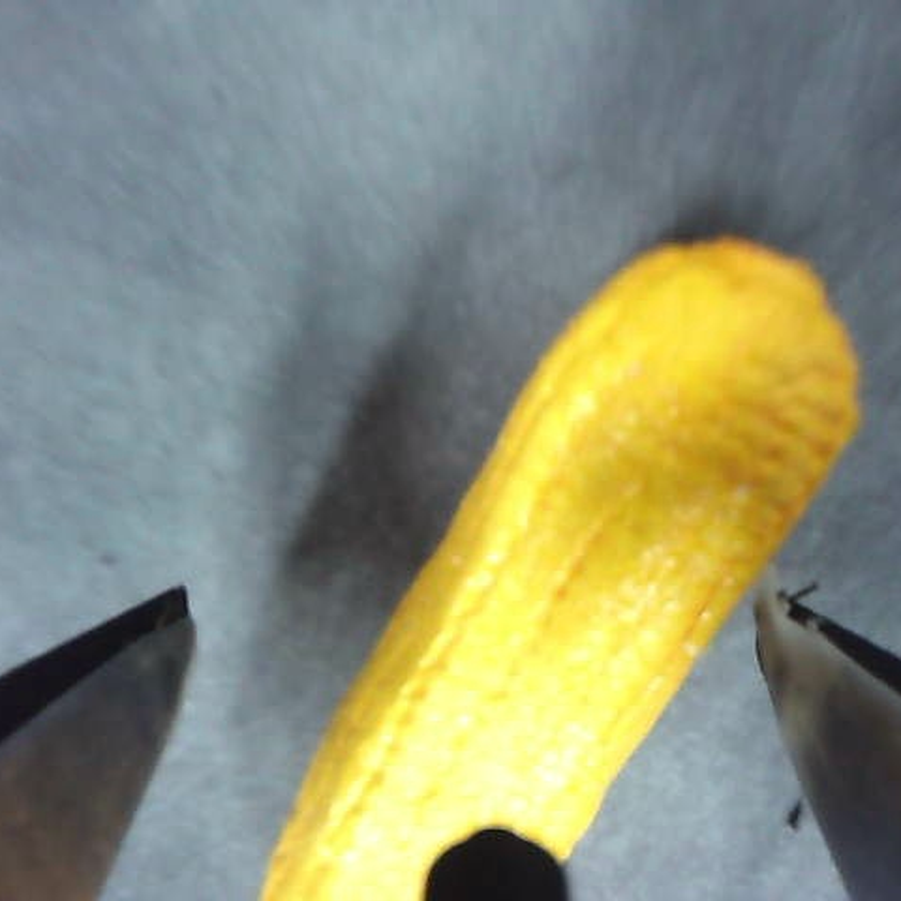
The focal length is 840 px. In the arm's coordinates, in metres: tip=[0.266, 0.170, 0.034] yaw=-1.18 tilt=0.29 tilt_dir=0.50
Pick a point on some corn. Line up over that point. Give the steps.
Corn: at (590, 601)
Spot straight below the gripper: (489, 650)
Offset right in the picture ≈ 0.014 m
Offset up in the picture ≈ 0.010 m
Picture right, in the arm's axes = (cos(yaw), sin(yaw)) = (cos(-1.18), sin(-1.18)) = (0.381, -0.925)
Picture up, in the arm's axes = (-sin(yaw), cos(yaw)) = (0.925, 0.381)
Move = offset right · picture right + offset up · picture up = 0.014 · (0.381, -0.925) + 0.010 · (0.925, 0.381) = (0.015, -0.009) m
Target = tip + move = (0.266, 0.170) + (0.015, -0.009) = (0.281, 0.161) m
Length of the move = √(0.015² + (-0.009)²) = 0.017 m
Lined up before the move (within 0.02 m)? 0.017 < 0.02, so yes
